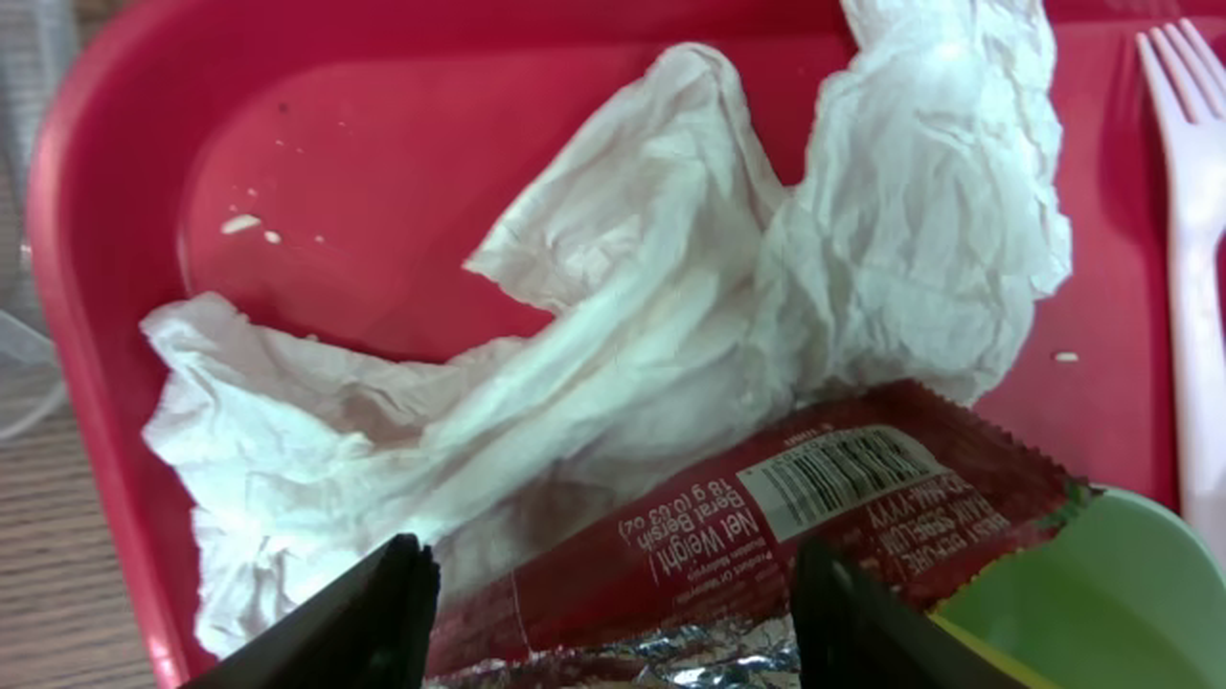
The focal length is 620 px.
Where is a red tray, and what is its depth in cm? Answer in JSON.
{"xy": [418, 96], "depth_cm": 11.5}
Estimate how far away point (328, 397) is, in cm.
11.3
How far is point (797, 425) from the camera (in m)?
0.116
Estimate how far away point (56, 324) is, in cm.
9.7
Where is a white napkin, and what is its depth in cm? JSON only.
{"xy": [748, 295], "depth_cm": 11.9}
